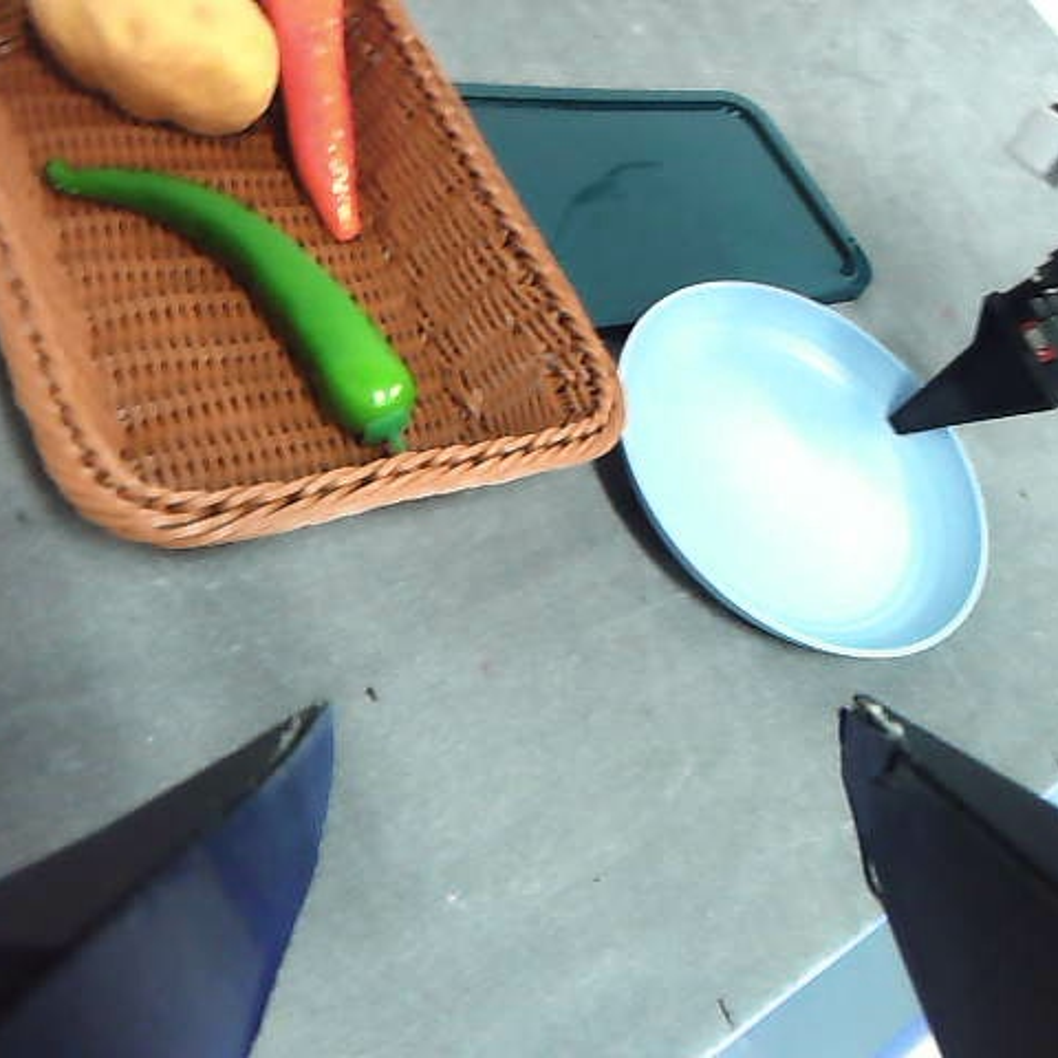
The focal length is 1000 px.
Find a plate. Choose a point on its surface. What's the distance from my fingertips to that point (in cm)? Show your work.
Where the fingertips would meet: pixel (591, 732), depth ≈ 13.3 cm
Plate: pixel (807, 474), depth ≈ 48.6 cm
Ahead = object depth - fingertip depth = 48.6 - 13.3 = 35.3 cm
Right of the fingertips ≈ 10.5 cm
Down from the fingertips ≈ -5.4 cm
Straight-line distance = √(ahead² + right² + down²) = √(35.3² + 10.5² + (-5.4)²) = 37.2 cm
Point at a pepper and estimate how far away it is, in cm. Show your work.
Pixel: (267, 276)
Opposite edges: (119, 168), (413, 411)
Apparent size = √((413 - 119)² + (411 - 168)²) = 381 px
Physical size ≈ 14.6 cm
Distance from the camera = focal length · physical size / apparent size = 1000 · 14.6 / 381 = 38.3 cm
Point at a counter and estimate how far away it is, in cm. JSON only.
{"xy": [532, 750], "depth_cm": 35.3}
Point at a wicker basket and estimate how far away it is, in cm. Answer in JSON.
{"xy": [135, 497], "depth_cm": 27.1}
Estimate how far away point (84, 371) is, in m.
0.313
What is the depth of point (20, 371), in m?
0.279
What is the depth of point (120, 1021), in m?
0.082
